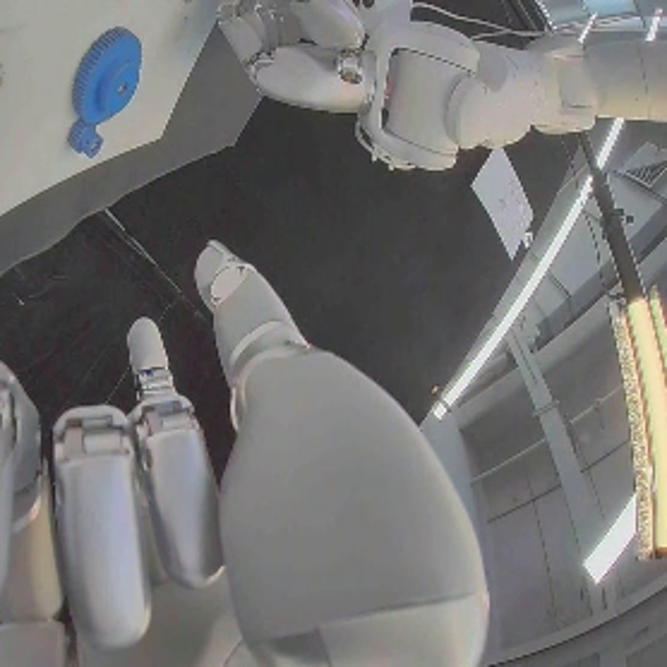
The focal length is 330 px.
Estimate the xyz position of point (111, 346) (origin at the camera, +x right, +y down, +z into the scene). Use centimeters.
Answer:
(-53.2, 1.6, 65.8)

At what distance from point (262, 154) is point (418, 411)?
3.058 ft

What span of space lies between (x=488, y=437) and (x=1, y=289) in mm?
3448

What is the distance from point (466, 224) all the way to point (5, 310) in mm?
1400

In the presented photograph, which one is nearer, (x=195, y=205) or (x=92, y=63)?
(x=92, y=63)

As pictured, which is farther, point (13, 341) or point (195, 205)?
point (195, 205)

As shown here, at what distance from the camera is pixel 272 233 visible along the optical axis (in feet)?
3.205

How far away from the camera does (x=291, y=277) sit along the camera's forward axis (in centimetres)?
101.8

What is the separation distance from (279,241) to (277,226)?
0.037 m

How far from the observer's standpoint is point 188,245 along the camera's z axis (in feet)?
2.928

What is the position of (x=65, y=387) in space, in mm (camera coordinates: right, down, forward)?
(-579, 85, 539)

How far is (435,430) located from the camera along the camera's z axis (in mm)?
2633

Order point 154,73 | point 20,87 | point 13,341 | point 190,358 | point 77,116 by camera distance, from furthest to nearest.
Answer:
point 190,358
point 13,341
point 154,73
point 77,116
point 20,87

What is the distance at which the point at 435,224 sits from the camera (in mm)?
1148

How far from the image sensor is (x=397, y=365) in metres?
1.200

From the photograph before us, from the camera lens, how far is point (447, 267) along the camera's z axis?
119.3cm

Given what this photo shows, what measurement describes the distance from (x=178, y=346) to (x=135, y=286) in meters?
0.178

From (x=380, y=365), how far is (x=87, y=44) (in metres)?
1.111

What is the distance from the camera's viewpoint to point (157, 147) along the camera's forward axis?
1.150ft

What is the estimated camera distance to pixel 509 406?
2.958 m

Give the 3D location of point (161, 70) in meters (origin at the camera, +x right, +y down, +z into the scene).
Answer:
(-0.147, -0.209, 0.245)

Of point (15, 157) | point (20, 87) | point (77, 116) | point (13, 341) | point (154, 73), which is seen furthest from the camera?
point (13, 341)

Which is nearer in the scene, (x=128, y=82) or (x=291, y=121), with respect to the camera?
(x=128, y=82)
